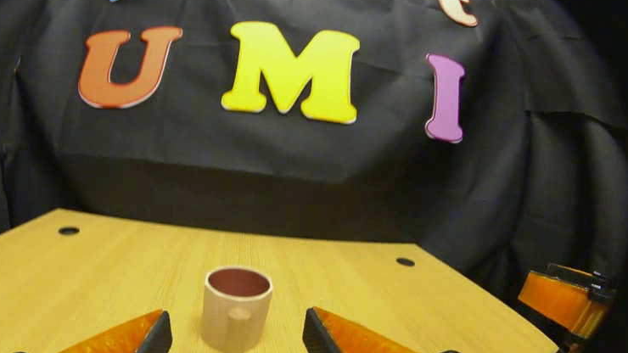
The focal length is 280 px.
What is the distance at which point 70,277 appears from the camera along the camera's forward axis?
255 mm

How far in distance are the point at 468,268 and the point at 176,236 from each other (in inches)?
34.07

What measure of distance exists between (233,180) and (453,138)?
65.7 centimetres

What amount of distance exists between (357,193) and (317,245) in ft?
0.605

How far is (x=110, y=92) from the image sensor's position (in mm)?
518

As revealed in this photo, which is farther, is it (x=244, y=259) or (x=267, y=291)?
(x=244, y=259)

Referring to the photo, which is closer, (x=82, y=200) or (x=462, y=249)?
(x=82, y=200)

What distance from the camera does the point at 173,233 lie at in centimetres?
53.4

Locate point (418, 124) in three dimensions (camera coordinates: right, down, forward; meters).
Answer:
(0.307, -0.172, 0.732)

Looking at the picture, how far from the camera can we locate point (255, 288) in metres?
0.275

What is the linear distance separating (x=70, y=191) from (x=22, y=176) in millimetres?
194

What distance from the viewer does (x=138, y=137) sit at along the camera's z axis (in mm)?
544

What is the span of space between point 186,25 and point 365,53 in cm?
49.6

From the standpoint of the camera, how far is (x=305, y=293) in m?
0.398

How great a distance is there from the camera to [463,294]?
17.92 inches

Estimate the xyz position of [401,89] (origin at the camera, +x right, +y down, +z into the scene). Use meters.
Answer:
(0.264, -0.282, 0.721)

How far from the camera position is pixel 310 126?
26.34 inches

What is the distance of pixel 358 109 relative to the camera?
696mm

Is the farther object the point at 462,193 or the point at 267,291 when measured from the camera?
the point at 462,193

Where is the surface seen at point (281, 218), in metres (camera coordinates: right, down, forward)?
(-0.079, 0.116, 0.652)

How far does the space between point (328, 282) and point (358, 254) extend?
0.612 feet
